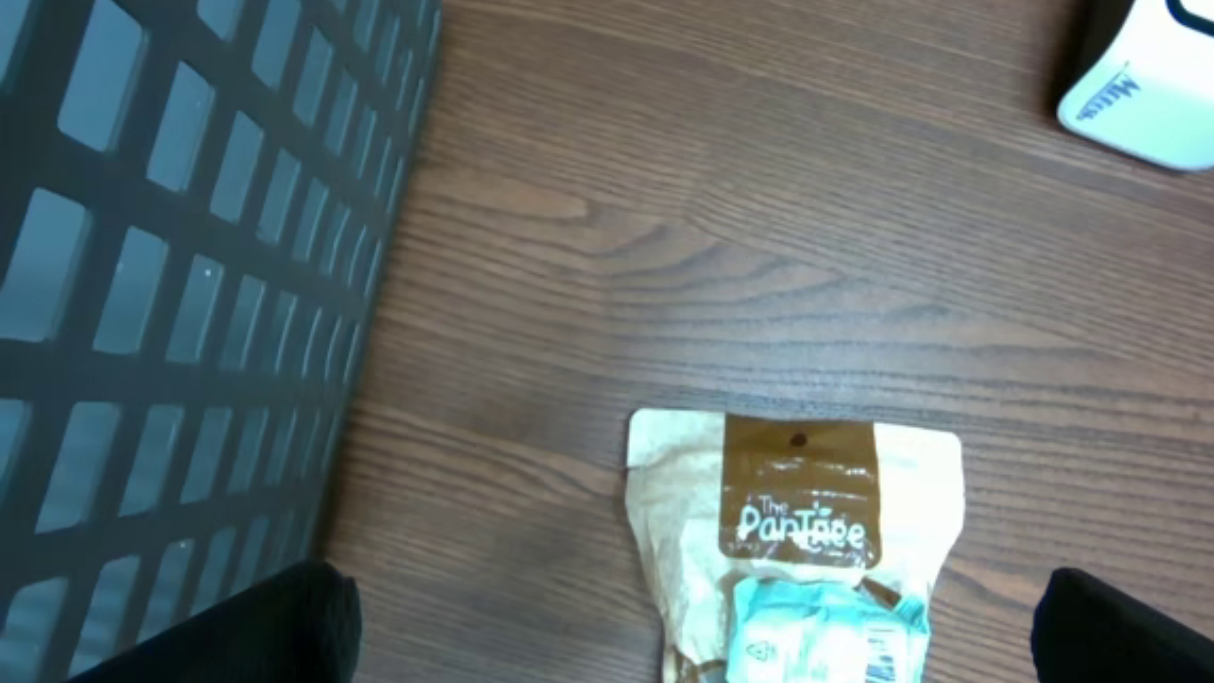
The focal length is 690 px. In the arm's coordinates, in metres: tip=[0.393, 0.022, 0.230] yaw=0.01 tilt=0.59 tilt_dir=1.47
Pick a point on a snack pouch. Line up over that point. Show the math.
Snack pouch: pixel (796, 515)
Where the gripper would land: (644, 496)
Offset right in the image: about 0.065 m
Offset up in the image: about -0.008 m
Image right, in the arm's axes = (cos(yaw), sin(yaw)) = (cos(0.01), sin(0.01)) = (1.000, 0.010)
Image up, in the arm's axes = (-sin(yaw), cos(yaw)) = (-0.010, 1.000)
Move = offset right * image right + offset up * image up = 0.065 * (1.000, 0.010) + (-0.008) * (-0.010, 1.000) = (0.065, -0.007) m
New position = tip + move = (0.393, 0.022) + (0.065, -0.007) = (0.458, 0.015) m
Distance to move = sqrt(0.065^2 + (-0.007)^2) = 0.065 m
Lined up before the move (within 0.02 m)? 0.065 >= 0.02, so no
